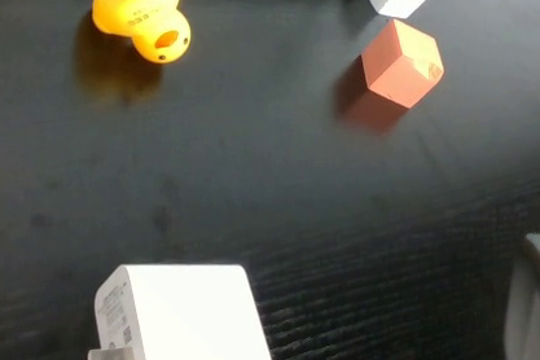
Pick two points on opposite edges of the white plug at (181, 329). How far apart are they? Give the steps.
Physical size ~ 6.0 cm
Edge pixels: (97, 329), (263, 329)
Size in the image = 263 - 97 = 166 px
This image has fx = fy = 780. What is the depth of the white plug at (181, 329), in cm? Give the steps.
Depth = focal length * physical size / size in the image = 780 * 6.0 / 166 = 28.2 cm
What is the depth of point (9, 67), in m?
0.35
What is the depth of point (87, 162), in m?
0.34
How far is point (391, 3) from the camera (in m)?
0.59
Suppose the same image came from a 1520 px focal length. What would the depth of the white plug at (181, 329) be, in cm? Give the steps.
Depth = focal length * physical size / size in the image = 1520 * 6.0 / 166 = 54.9 cm
